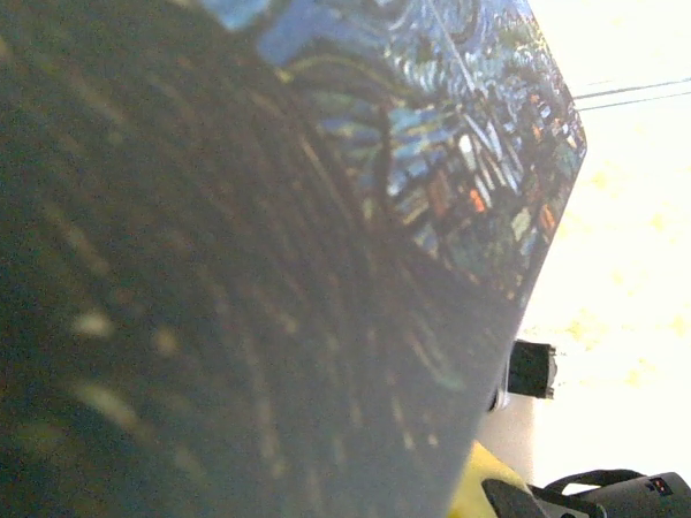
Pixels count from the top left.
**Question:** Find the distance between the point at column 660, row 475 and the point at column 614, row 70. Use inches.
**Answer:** 24.1 inches

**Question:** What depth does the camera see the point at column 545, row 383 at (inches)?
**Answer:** It's roughly 7.7 inches from the lens.

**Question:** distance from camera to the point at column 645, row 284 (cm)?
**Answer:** About 61.8 centimeters.

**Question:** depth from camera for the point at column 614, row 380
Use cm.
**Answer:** Estimated at 59.9 centimeters.

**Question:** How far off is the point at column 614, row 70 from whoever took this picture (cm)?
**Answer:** Its depth is about 64.5 centimeters.

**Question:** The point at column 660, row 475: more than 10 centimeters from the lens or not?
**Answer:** Yes.

